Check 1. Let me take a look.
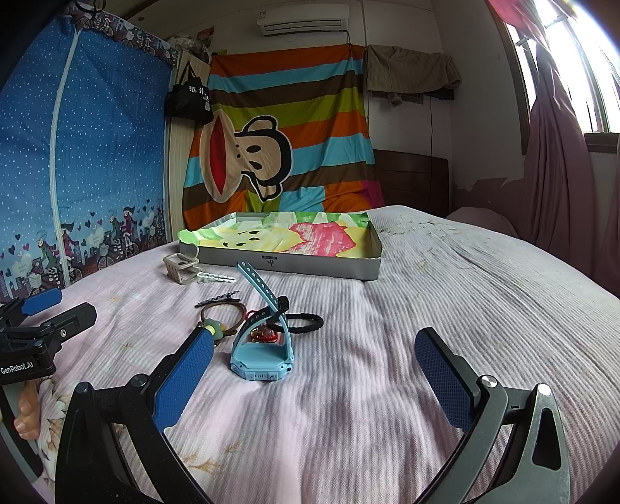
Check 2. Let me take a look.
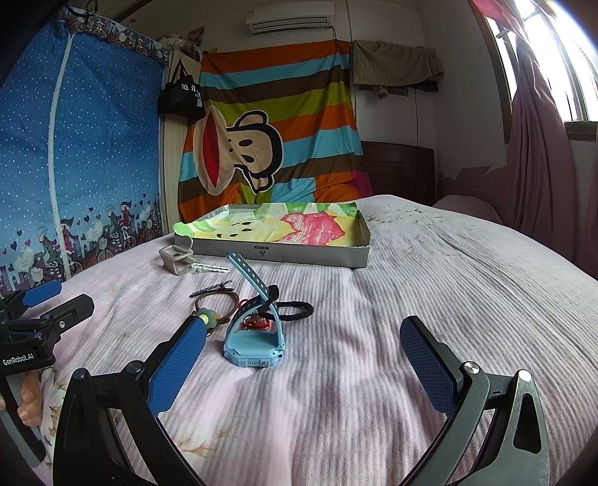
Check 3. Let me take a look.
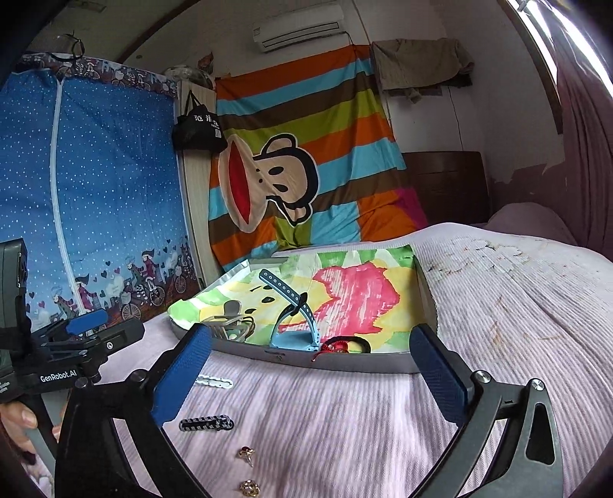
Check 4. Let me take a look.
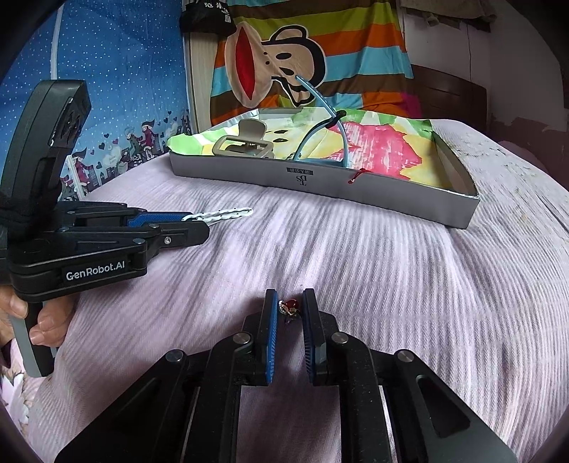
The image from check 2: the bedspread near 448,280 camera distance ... 235 millimeters.
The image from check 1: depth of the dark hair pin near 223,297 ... 281 millimeters.
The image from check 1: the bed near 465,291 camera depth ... 243 millimeters.
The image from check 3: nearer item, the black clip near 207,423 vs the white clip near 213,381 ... The black clip.
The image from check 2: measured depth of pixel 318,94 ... 1485 millimeters.
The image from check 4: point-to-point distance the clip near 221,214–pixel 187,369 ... 125 millimeters.
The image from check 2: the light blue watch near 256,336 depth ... 207 millimeters.
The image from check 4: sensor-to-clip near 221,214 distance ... 165 millimeters.
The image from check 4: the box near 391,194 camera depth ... 159 millimeters.
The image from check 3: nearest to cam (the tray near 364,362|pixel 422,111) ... The tray near 364,362.
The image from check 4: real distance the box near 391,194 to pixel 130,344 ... 208 millimeters.
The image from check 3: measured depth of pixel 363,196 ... 1354 millimeters.
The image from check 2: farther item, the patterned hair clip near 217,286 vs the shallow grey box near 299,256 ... The shallow grey box.
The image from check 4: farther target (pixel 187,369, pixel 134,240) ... Pixel 134,240.
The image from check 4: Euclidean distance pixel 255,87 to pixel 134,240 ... 1344 millimeters.
